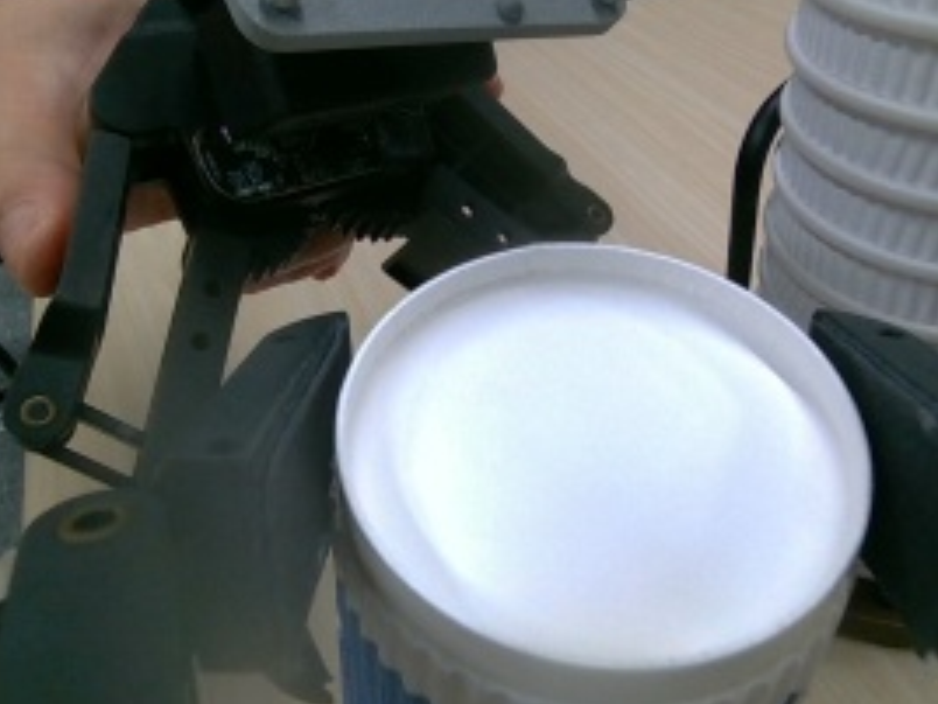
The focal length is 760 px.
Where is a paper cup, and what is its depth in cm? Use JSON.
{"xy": [600, 443], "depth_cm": 7.5}
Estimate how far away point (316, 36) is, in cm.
9.5
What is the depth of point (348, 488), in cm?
7.0
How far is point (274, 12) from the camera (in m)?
0.09
